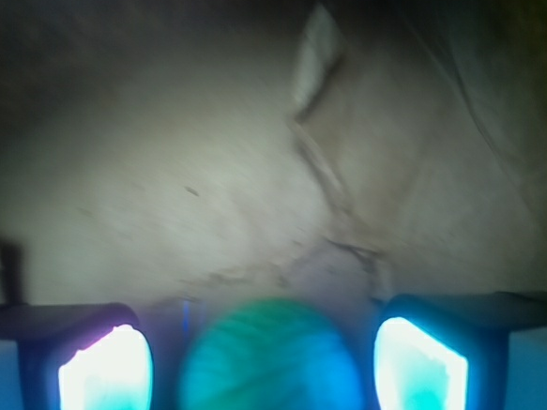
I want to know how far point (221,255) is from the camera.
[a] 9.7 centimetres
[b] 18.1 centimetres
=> [a]
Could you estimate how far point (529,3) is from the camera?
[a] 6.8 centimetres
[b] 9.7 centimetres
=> [b]
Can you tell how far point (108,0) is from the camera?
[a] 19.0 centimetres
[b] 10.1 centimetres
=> [b]
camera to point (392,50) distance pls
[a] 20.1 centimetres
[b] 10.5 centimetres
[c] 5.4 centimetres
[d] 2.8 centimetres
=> [b]
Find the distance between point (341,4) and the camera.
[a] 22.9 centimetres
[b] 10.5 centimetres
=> [b]
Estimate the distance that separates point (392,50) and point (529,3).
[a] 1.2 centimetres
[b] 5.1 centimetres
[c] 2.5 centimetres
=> [b]
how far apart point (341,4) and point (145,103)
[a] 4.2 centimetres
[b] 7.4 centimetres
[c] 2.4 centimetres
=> [b]
